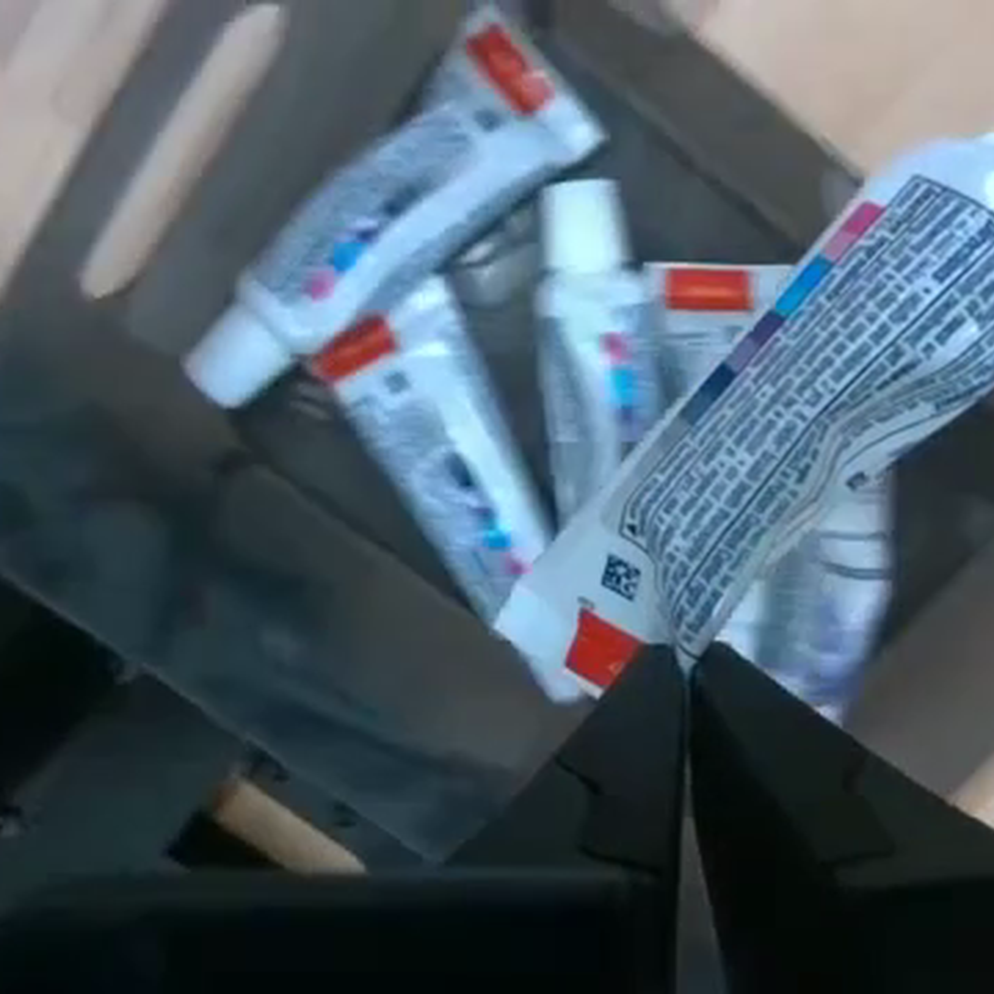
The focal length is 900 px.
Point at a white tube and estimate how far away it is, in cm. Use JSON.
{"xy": [503, 125], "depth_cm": 19.3}
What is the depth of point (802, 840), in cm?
6.1
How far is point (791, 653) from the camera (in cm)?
21.4
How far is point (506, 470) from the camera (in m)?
0.211
